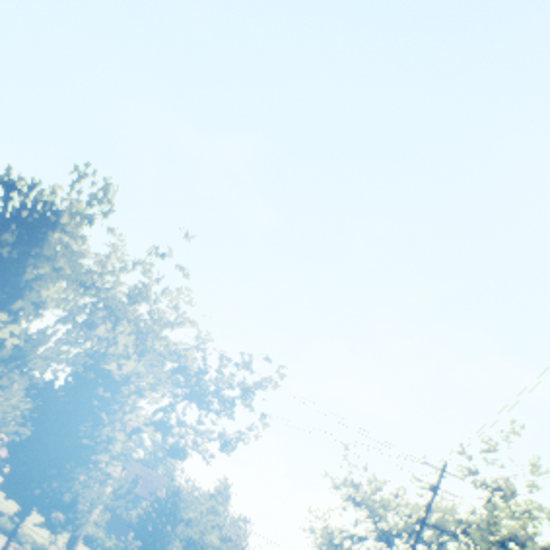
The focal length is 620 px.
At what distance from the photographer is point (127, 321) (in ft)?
130

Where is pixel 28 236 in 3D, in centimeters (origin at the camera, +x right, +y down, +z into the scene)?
(-402, -56, 998)

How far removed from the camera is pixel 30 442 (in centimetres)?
1338

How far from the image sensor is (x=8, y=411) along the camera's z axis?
341 inches

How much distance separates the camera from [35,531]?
33637 millimetres

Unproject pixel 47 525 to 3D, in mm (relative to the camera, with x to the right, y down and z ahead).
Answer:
(-5468, 6017, 13678)

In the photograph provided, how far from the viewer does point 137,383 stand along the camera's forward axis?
14.9m

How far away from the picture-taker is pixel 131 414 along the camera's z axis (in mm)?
14631

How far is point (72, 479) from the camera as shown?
13.6 metres

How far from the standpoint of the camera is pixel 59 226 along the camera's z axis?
10.0 metres

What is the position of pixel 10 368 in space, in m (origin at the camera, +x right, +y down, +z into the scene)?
(-3.93, 1.41, 8.78)

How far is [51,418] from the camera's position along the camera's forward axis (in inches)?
545
